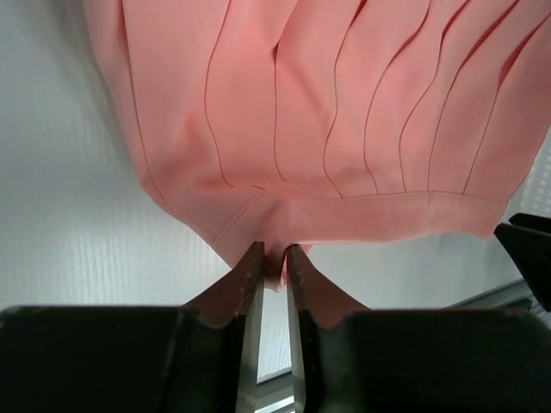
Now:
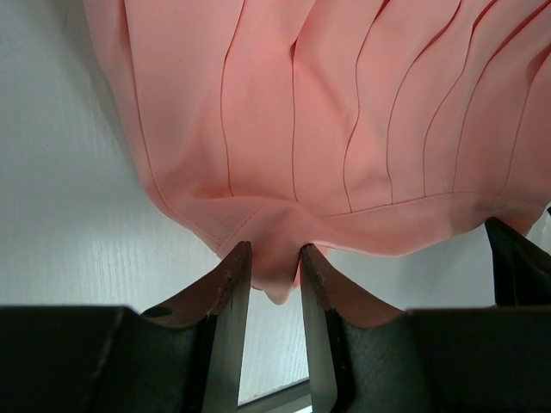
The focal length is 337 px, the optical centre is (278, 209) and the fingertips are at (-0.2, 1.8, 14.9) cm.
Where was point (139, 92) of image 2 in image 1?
[135, 88]
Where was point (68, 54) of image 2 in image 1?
[64, 50]
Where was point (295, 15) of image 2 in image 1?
[276, 21]
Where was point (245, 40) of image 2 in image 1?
[229, 43]
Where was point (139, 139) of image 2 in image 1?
[135, 133]
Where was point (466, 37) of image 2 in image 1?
[436, 42]
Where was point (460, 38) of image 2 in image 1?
[430, 43]
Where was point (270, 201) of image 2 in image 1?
[260, 193]
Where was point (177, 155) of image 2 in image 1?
[167, 147]
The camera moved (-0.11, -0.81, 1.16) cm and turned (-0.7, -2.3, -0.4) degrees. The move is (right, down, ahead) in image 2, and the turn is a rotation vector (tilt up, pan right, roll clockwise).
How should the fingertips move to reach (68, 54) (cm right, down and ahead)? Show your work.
Same point in image 1: (64, 50)
Lens distortion: small
With the camera's turn undone = (64, 50) rotated by (0.7, 2.3, 0.4) degrees = (82, 47)
Disparity in x = 82 - 68 = 14 px
Pixels from centre = 82 - 278 = -196 px
Depth = (focal length × move right - pixels from centre × move ahead) / disparity = (337 × (-0.11) - (-196) × 1.16) / 14 = (-37.07 - (-227.36)) / 14 = 190.29 / 14 = 13.6 cm
Right of the camera = (x - centre x) × depth / focal length = (68 - 278) × 13.6 / 337 = -8.5 cm
Down from the camera = (y - centre y) × depth / focal length = (54 - 209) × 13.6 / 337 = -6.3 cm
From the fingertips = (right, down, depth) - fingertips = (-8.5, -6.3, 13.6) - (-0.2, 1.8, 14.9) = (-8.3, -8.1, -1.3) cm
Between the fingers? no
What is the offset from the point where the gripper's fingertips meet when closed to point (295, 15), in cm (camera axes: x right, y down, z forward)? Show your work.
Same point in image 1: (276, 21)
Lens distortion: small
With the camera's turn undone = (276, 21) rotated by (0.7, 2.3, 0.4) degrees = (291, 15)
Disparity in x = 291 - 295 = -4 px, too small to triangulate
Depth ≈ 16.2 cm
Right of the camera = (x - centre x) × depth / focal length = (295 - 278) × 16.2 / 337 = 0.8 cm
Down from the camera = (y - centre y) × depth / focal length = (15 - 209) × 16.2 / 337 = -9.3 cm
From the fingertips = (right, down, depth) - fingertips = (0.8, -9.3, 16.2) - (-0.2, 1.8, 14.9) = (1.0, -11.1, 1.3) cm
Between the fingers? no
